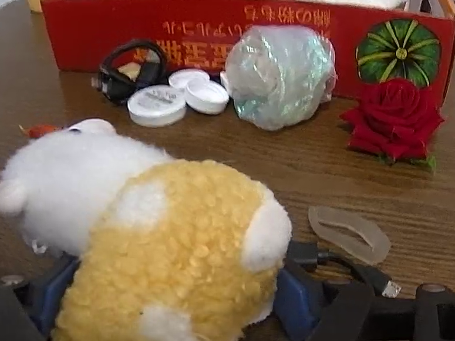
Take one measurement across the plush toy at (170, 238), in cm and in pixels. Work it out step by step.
Physical size ≈ 5.7 cm
Opposite edges: (73, 280), (272, 195)
Size in pixels = √((272 - 73)² + (280 - 195)²) = 216 px
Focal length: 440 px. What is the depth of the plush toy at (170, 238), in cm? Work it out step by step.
Distance = focal length × physical size / size in pixels = 440 × 5.7 / 216 = 11.6 cm
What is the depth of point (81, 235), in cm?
13.2
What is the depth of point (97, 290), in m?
0.100
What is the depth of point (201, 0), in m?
0.294
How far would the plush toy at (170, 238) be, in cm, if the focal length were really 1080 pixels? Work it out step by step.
Distance = focal length × physical size / size in pixels = 1080 × 5.7 / 216 = 28.5 cm
